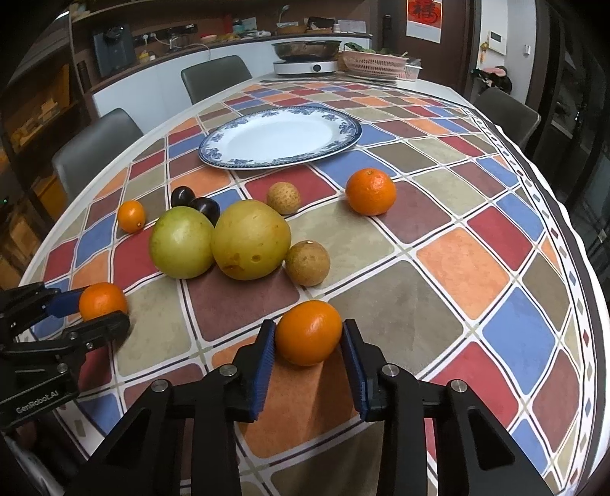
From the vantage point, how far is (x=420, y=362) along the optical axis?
11.4 cm

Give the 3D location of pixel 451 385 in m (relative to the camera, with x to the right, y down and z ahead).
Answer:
(0.049, 0.042, 0.061)

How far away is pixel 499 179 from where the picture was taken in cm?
22.9

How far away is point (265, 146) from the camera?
0.264 metres

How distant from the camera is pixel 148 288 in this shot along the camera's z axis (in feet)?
0.495

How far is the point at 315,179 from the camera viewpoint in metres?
0.218

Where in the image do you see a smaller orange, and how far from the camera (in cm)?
(309, 332), 10.1 cm

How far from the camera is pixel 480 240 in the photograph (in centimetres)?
16.5

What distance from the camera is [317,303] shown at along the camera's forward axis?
0.374ft

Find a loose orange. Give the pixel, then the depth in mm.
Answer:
[371, 192], 161 mm

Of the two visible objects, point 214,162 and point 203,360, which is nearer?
point 203,360

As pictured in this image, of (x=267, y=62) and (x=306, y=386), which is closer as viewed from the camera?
(x=306, y=386)

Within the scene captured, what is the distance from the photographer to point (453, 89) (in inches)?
57.78

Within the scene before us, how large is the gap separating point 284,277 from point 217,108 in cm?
50.6

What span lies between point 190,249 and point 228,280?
0.036 m

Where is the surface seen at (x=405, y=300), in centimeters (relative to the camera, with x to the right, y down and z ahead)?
(6.1, 2.3, 13.8)

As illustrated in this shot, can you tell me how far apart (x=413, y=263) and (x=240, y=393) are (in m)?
0.137

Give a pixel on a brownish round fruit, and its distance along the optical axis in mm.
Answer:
(308, 263), 132 mm

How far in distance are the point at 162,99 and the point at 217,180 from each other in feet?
3.640

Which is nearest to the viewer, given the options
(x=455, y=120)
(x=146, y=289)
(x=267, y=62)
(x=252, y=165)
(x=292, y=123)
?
(x=146, y=289)
